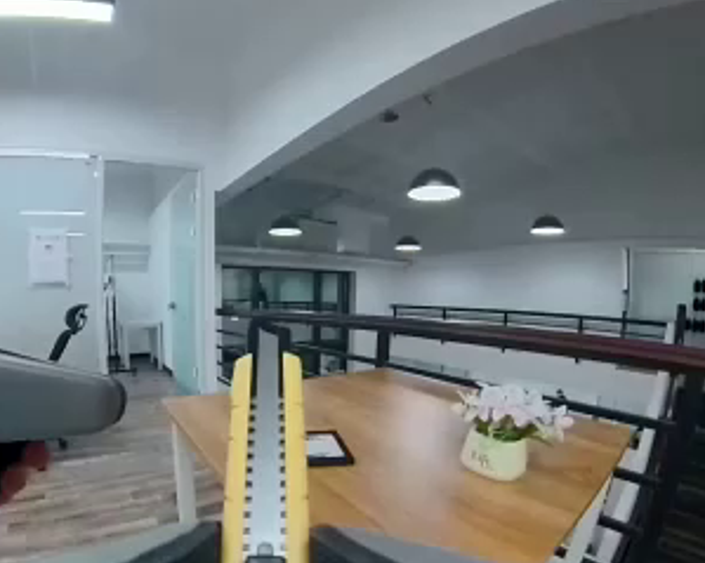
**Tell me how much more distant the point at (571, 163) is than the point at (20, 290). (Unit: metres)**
That's about 2.77 m.

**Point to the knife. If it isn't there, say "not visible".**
not visible

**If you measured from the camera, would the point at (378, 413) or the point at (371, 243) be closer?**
That would be the point at (378, 413).

